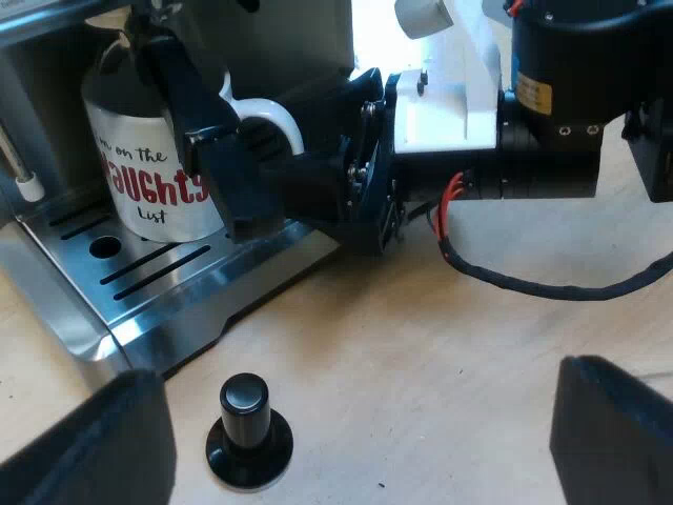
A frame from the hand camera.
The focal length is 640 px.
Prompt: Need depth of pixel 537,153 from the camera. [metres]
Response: It's 0.310 m away.

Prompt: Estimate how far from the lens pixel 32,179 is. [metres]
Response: It's 0.378 m away.

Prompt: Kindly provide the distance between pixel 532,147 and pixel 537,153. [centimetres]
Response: They're about 0.4 cm apart.

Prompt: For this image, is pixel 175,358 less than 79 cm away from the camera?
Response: yes

